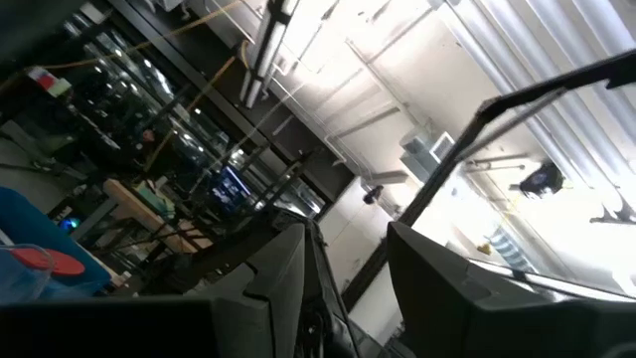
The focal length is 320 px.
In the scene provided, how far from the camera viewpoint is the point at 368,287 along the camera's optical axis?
0.85 m

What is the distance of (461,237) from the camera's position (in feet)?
13.10

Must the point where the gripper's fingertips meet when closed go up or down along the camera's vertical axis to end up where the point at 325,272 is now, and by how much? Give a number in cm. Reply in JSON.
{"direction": "down", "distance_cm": 11.0}

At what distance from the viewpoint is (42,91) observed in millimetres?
3656

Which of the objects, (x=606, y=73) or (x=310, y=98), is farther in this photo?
(x=310, y=98)

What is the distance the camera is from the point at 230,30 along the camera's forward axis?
466.5 centimetres

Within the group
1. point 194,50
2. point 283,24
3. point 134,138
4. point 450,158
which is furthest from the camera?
point 194,50

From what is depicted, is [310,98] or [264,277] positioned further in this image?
[310,98]

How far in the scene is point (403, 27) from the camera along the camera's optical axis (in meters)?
2.70

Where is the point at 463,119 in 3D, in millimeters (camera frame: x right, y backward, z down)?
(1379, -3080, -599)

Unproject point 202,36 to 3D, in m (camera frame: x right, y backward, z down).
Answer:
(-1.795, -4.868, -2.220)

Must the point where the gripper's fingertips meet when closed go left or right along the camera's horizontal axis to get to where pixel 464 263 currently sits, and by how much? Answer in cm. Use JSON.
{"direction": "right", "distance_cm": 2.4}

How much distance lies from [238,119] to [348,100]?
186.0cm

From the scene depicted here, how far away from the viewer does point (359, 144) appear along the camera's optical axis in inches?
199.19

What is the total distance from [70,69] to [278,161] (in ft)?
9.72

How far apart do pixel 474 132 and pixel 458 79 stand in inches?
81.68

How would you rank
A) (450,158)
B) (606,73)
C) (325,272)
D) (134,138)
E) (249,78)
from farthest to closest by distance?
(134,138), (249,78), (450,158), (606,73), (325,272)

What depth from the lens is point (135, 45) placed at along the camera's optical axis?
14.613 feet

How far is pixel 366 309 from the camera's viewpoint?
5.02 metres

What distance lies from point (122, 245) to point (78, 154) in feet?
6.61

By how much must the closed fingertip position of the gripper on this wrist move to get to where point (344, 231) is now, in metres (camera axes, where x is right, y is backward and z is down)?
(0.400, -5.343, 0.809)

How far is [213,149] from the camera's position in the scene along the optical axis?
15.607 ft

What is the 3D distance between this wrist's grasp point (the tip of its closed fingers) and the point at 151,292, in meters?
0.70

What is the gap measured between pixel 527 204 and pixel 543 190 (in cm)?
61.7

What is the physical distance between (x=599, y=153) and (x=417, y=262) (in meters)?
2.42

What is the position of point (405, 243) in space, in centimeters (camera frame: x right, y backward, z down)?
(2.3, -8.8, 1.7)

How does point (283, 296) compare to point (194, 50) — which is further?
point (194, 50)
